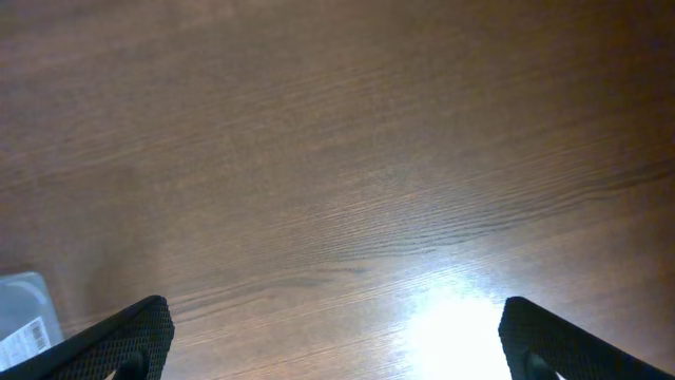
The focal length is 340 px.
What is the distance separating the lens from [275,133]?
1.113 ft

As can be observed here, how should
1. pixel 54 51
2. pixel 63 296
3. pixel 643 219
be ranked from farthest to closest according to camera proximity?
pixel 643 219 → pixel 63 296 → pixel 54 51

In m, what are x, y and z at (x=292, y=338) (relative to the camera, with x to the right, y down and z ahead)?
(-0.044, 0.158, 0.362)

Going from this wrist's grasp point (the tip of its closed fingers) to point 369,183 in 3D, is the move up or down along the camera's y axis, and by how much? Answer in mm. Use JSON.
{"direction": "up", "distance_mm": 41}

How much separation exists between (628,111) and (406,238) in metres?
0.269

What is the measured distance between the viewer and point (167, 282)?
0.348 metres

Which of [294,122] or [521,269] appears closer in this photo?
[294,122]

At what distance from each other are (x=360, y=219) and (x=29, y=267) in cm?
33.5

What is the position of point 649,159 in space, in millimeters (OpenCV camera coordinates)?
(338, -31, 364)

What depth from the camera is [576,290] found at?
0.375m

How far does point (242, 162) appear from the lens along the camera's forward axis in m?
0.340

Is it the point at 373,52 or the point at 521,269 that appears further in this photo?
the point at 521,269

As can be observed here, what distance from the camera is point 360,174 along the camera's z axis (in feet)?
1.141

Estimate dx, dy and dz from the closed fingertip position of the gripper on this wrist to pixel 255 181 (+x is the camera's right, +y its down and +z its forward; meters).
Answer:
(-0.078, -0.043, 0.248)

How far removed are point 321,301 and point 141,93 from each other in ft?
0.897

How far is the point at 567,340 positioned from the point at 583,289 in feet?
1.280

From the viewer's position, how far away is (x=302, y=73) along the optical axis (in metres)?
0.335

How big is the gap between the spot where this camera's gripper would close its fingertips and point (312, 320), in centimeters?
28.7

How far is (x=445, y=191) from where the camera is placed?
1.164ft

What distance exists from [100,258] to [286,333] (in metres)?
0.203

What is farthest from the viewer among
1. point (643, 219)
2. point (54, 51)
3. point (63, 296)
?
point (643, 219)

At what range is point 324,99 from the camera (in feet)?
1.111

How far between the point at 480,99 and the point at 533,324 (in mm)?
310

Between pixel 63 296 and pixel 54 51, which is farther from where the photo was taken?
pixel 63 296

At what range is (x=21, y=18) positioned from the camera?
0.315 meters

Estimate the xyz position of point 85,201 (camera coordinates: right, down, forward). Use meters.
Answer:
(-0.246, 0.012, 0.335)

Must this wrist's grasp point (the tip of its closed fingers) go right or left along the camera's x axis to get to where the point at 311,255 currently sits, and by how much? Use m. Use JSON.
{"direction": "left", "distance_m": 0.023}
